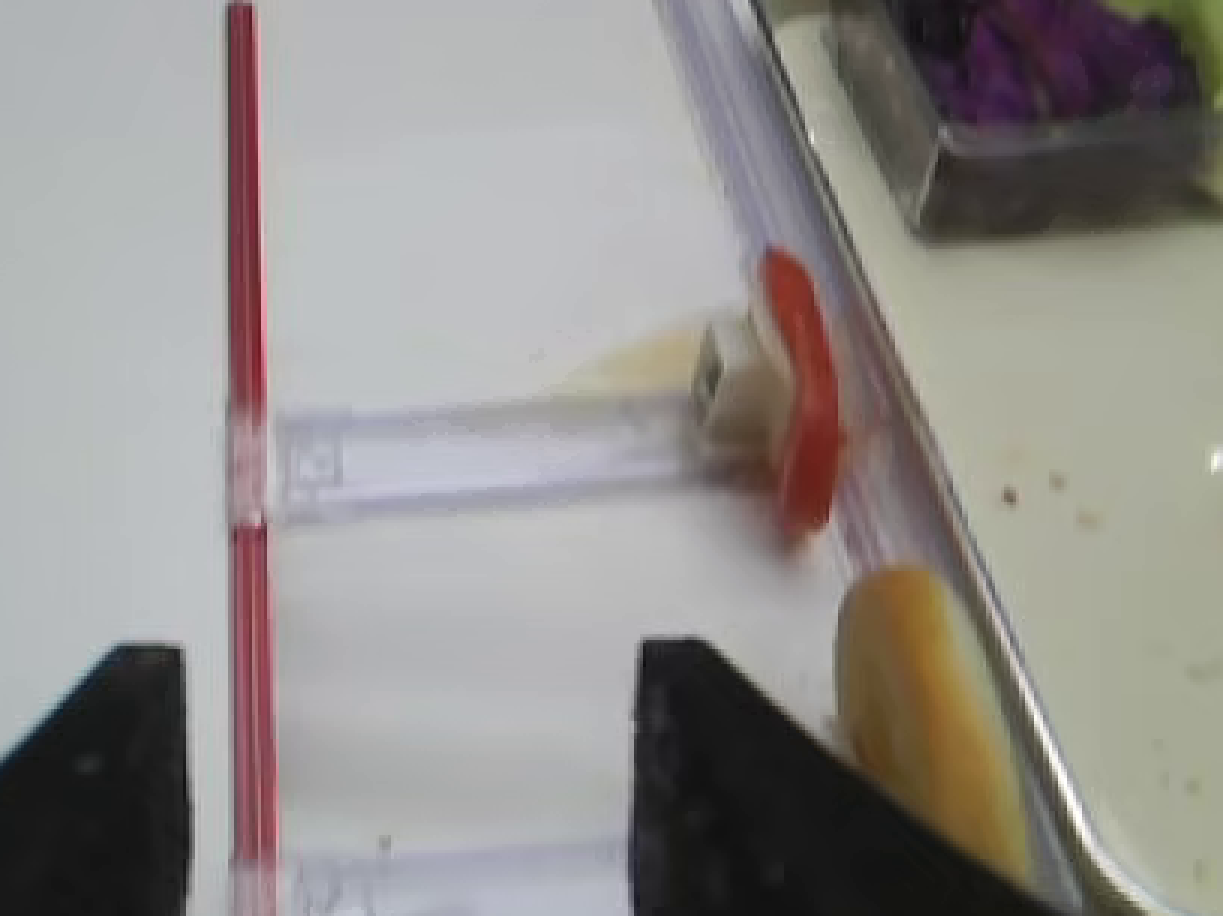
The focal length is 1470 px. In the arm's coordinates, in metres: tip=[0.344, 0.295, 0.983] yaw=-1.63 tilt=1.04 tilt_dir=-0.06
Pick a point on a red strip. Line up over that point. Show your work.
Red strip: at (241, 536)
Where the gripper would land: below the image
Gap right in the image ≈ -0.044 m
Gap up in the image ≈ 0.172 m
Image right, in the arm's axes = (cos(yaw), sin(yaw)) = (cos(-1.63), sin(-1.63)) = (-0.059, -0.998)
Image up, in the arm's axes = (-sin(yaw), cos(yaw)) = (0.998, -0.059)
Move = gap right · image right + gap up · image up = -0.044 · (-0.059, -0.998) + 0.172 · (0.998, -0.059) = (0.174, 0.034) m
Target = tip + move = (0.344, 0.295) + (0.174, 0.034) = (0.518, 0.329) m
Distance to move = √(0.174² + 0.034²) = 0.177 m
Lined up before the move (within 0.02 m)? 0.177 ≥ 0.02, so no
